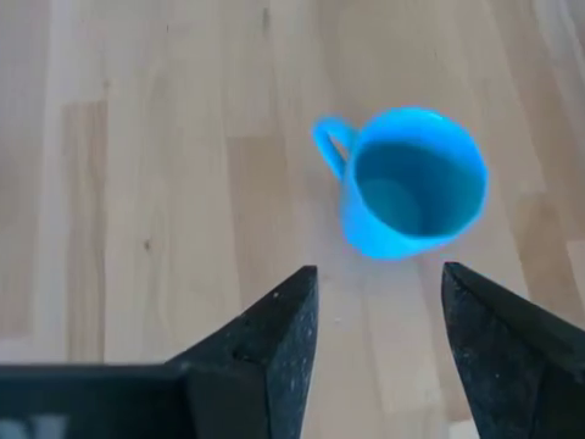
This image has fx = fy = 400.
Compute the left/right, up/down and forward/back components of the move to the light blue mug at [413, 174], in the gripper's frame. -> 4.7 cm to the right, then 2.1 cm down, then 21.6 cm forward.
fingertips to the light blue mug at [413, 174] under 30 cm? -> Yep.
